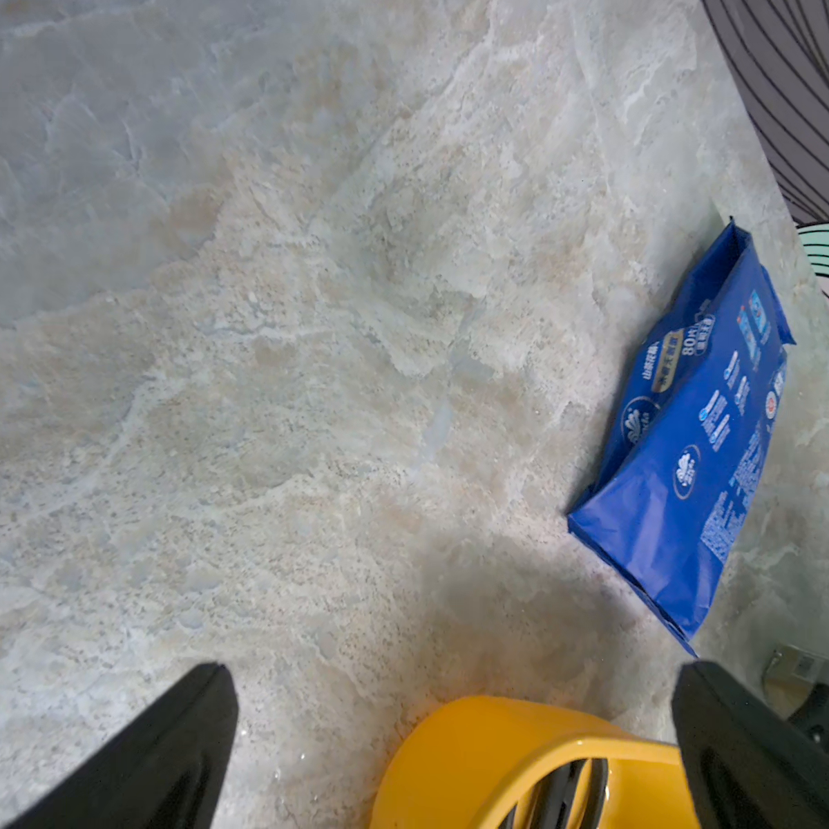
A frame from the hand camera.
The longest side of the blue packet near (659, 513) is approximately 19.9 centimeters.
